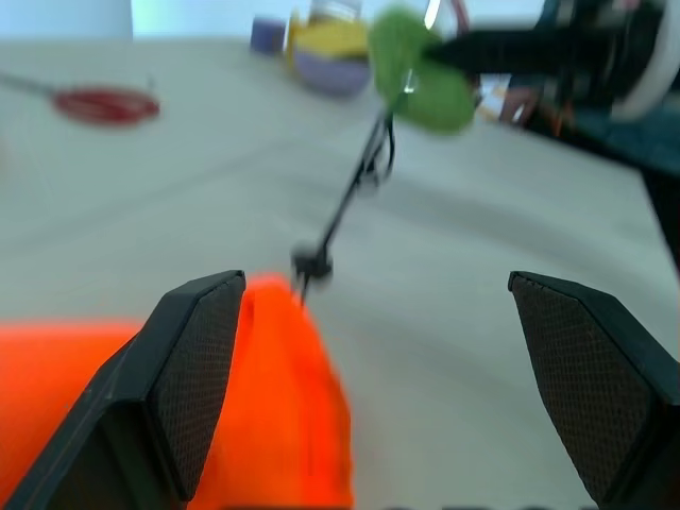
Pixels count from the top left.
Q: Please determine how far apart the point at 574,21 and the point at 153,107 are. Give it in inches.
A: 15
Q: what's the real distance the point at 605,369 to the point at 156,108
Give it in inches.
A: 18
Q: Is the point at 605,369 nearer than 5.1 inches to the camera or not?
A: yes
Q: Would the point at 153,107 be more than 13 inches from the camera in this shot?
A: yes
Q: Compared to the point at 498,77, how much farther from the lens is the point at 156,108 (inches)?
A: 8
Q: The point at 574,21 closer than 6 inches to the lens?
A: no
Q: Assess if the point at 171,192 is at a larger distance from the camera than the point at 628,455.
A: yes
